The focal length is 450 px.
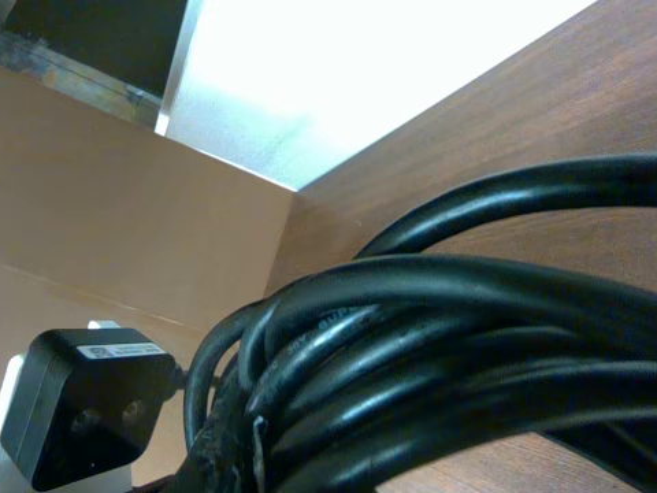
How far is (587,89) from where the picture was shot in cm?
44.3

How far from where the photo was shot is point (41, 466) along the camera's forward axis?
0.446 ft

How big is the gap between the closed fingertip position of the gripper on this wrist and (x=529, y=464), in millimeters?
335

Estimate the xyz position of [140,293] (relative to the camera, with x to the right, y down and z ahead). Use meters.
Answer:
(-0.416, 0.104, 0.942)

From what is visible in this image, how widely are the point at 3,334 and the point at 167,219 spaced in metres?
0.406

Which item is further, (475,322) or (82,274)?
(82,274)

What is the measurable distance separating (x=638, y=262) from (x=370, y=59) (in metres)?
0.426

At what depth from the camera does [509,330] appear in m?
0.070

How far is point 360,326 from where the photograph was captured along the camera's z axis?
0.076 metres

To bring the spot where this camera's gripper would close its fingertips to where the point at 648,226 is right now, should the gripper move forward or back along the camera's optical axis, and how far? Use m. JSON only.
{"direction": "forward", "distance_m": 0.254}

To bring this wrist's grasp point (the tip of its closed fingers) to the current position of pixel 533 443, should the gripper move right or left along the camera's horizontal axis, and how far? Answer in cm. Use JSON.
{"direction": "right", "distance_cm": 16.7}

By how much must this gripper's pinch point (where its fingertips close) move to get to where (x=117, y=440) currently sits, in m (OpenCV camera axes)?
(-0.068, 0.037, 0.062)

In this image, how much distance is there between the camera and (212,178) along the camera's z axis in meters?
1.041

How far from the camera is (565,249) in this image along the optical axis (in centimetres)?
40.1

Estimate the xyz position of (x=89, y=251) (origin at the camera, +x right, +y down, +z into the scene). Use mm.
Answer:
(-518, 10, 911)

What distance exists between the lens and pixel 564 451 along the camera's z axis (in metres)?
0.337

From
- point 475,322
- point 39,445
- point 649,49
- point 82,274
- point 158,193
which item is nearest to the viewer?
point 475,322

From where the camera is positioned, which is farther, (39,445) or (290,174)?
(290,174)

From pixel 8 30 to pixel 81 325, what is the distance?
0.693m

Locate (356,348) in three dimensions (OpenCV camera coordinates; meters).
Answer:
(0.004, 0.017, 0.076)

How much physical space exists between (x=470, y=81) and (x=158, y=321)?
759 millimetres

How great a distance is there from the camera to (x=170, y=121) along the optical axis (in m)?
0.943

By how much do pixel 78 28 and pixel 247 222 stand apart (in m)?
0.610

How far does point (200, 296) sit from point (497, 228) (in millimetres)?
706

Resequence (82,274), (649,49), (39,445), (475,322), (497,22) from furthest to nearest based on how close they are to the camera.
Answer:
(82,274), (497,22), (649,49), (39,445), (475,322)

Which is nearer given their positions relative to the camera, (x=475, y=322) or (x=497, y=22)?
(x=475, y=322)

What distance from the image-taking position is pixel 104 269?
918 mm
